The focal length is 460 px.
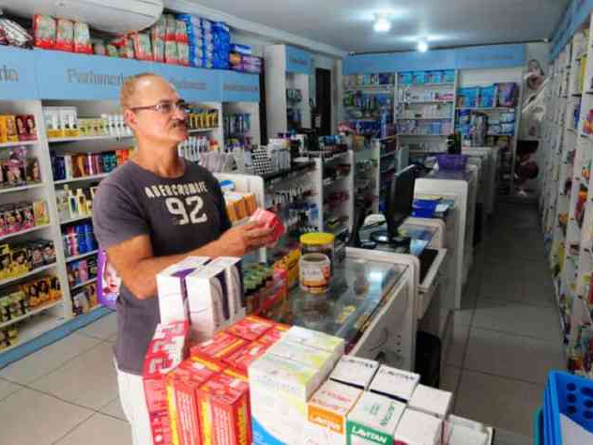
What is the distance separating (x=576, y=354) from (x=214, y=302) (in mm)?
3229

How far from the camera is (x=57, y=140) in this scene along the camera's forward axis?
3.96 meters

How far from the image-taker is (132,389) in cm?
155

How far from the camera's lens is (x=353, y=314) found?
1.67 meters

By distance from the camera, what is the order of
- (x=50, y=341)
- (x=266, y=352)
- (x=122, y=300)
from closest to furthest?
1. (x=266, y=352)
2. (x=122, y=300)
3. (x=50, y=341)

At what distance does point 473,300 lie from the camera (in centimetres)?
466

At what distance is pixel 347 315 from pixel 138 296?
724 millimetres

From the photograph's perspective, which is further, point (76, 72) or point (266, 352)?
point (76, 72)

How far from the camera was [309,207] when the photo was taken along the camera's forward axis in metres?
5.42

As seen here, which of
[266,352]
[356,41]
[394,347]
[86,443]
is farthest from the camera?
[356,41]

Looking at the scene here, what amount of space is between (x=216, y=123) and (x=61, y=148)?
1973 mm

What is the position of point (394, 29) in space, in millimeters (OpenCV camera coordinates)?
(1691, -3325, 7841)

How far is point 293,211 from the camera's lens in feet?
17.2

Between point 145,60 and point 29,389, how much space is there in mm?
3309

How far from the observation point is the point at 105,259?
201cm

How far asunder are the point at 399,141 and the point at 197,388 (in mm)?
10424

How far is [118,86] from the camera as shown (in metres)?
4.49

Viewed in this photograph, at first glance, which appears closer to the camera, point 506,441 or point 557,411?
point 557,411

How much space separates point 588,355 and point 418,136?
8350mm

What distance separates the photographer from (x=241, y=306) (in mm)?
1237

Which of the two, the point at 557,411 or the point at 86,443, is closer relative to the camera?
the point at 557,411

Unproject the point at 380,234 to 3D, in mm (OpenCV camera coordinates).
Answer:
(551, 77, 2985)

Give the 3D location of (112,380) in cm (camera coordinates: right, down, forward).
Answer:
(-138, 118, 342)
